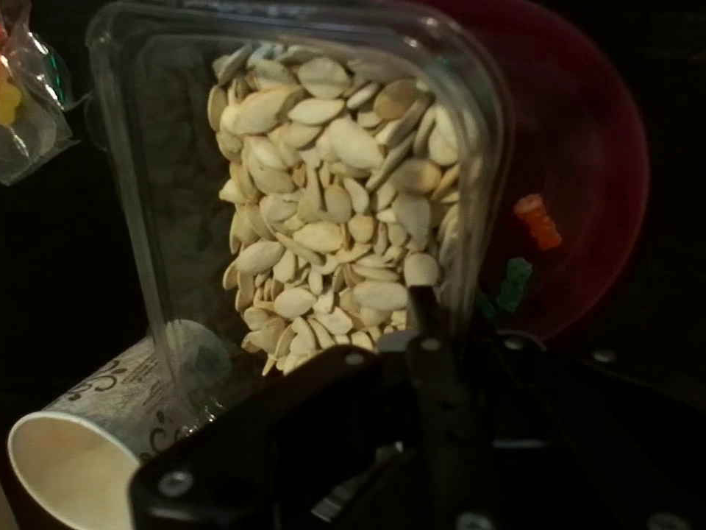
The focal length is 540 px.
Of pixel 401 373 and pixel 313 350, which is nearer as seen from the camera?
pixel 401 373

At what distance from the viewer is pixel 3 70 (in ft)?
1.01

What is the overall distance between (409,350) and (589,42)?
167 mm

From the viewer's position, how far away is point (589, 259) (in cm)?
26.0

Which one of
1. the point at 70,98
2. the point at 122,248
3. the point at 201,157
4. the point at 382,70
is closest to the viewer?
the point at 382,70

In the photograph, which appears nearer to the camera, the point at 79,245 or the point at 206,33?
the point at 206,33

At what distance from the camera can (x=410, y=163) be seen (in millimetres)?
167

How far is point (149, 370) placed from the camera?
0.31 metres

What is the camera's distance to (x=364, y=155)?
0.541ft

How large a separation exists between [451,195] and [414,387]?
0.08 meters

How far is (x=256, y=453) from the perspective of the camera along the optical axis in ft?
0.30

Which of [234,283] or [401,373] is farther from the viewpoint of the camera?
[234,283]

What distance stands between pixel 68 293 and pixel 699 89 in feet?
1.28

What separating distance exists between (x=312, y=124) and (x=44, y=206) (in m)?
0.26

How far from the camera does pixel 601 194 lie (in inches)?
9.91

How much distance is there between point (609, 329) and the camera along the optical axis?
289mm

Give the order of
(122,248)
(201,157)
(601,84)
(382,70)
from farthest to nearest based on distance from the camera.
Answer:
(122,248), (601,84), (201,157), (382,70)

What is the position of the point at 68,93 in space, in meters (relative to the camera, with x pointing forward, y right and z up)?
(0.306, -0.163, 0.098)

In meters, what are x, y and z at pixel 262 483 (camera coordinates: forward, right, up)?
(0.086, -0.015, -0.035)

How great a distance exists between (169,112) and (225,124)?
0.066ft

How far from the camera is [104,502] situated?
31.0 centimetres

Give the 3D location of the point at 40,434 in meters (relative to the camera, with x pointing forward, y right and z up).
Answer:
(0.289, -0.170, -0.092)

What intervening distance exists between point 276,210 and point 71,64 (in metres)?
0.20
